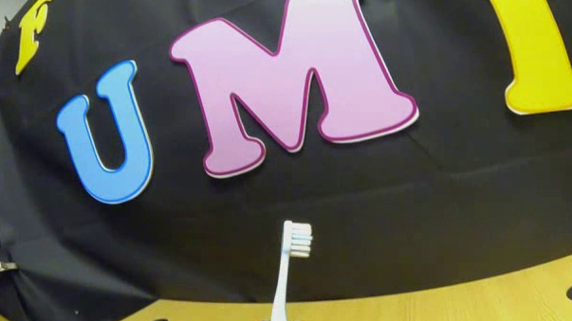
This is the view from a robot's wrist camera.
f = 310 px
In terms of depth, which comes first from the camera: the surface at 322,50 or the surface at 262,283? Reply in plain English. The surface at 322,50, I think.
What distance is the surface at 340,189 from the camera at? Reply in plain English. Depth: 0.455 metres.
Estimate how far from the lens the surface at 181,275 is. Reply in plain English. Roughly 0.645 metres from the viewpoint.
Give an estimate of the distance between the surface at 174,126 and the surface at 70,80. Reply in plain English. roughly 0.367 metres
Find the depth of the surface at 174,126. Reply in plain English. Roughly 0.524 metres.
